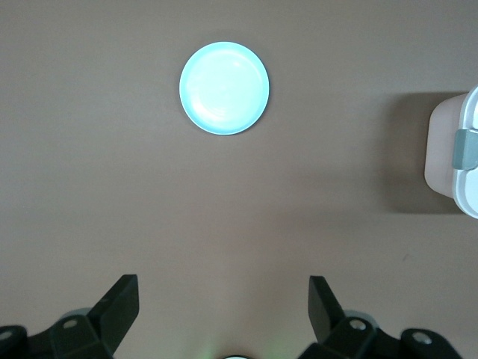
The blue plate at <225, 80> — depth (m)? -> That's 0.603 m.
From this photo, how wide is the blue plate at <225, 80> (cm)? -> Looks like 18.4 cm.
